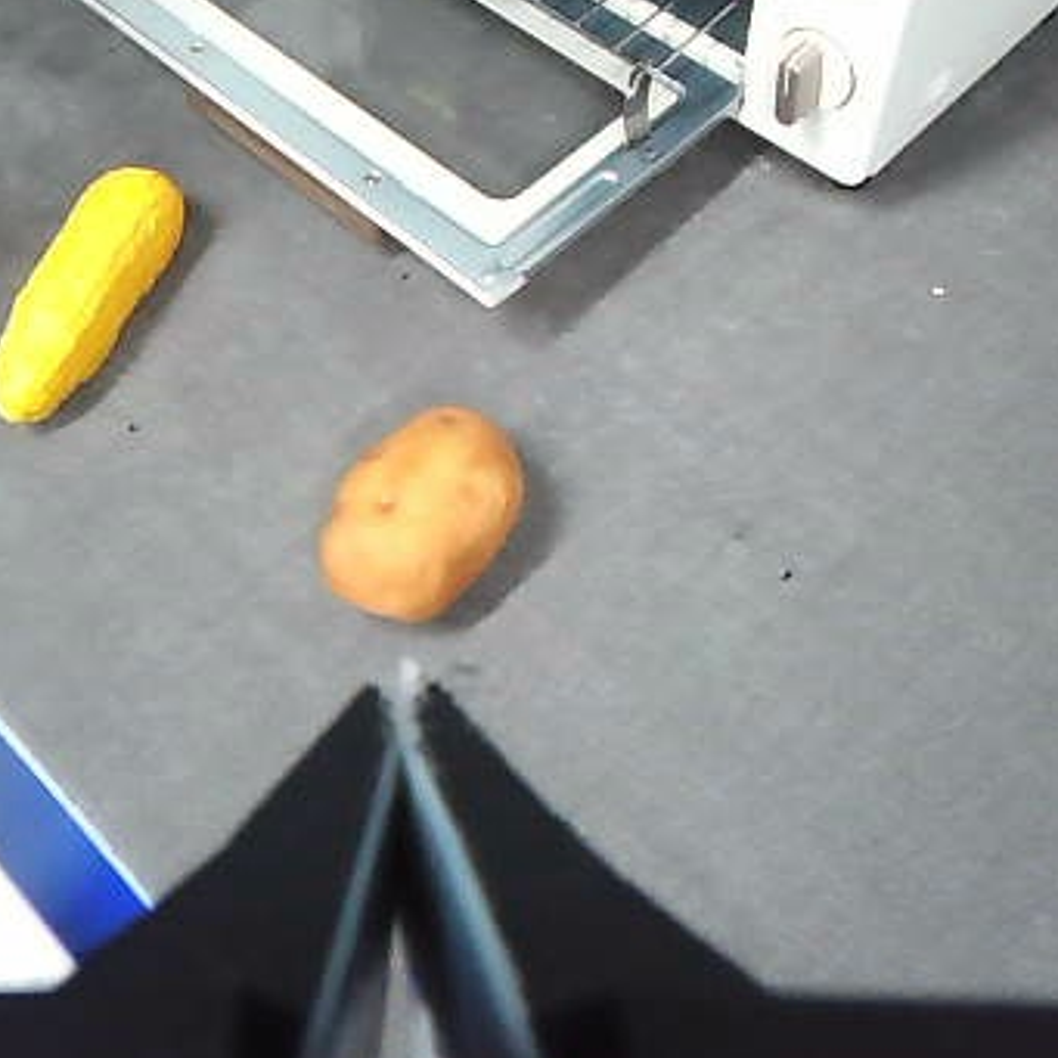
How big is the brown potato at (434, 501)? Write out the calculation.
Real size ≈ 8.7 cm
Edges: (341, 595), (504, 432)
Size in pixels = √((504 - 341)² + (595 - 432)²) = 231 px
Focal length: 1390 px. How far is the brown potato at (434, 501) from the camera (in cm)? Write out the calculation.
Distance = focal length × real size / size in pixels = 1390 × 8.7 / 231 = 52.4 cm
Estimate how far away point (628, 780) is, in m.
0.50
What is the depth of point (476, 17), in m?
0.68
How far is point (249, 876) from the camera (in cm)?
9.1
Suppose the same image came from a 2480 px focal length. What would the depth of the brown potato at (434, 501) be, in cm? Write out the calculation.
Distance = focal length × real size / size in pixels = 2480 × 8.7 / 231 = 93.4 cm
